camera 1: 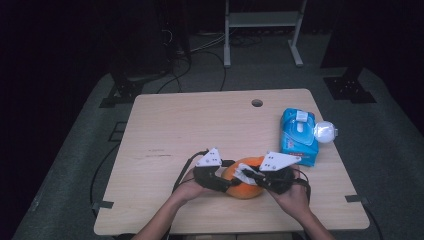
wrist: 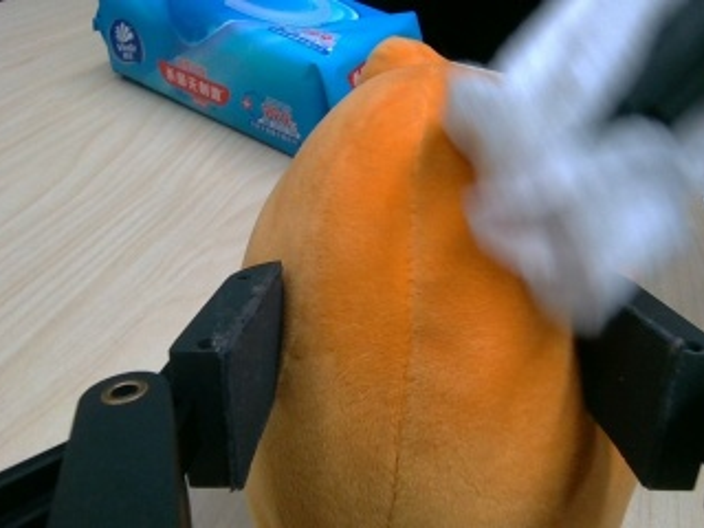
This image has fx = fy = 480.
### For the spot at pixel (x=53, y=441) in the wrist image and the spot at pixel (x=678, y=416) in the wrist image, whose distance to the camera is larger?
spot at pixel (x=53, y=441) in the wrist image

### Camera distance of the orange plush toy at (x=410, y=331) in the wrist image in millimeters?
76

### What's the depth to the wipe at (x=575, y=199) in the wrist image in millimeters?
67

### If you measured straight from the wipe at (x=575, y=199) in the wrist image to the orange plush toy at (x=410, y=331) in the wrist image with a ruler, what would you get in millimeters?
32

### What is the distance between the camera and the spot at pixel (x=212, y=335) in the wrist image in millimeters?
69

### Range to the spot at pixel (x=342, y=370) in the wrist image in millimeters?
77

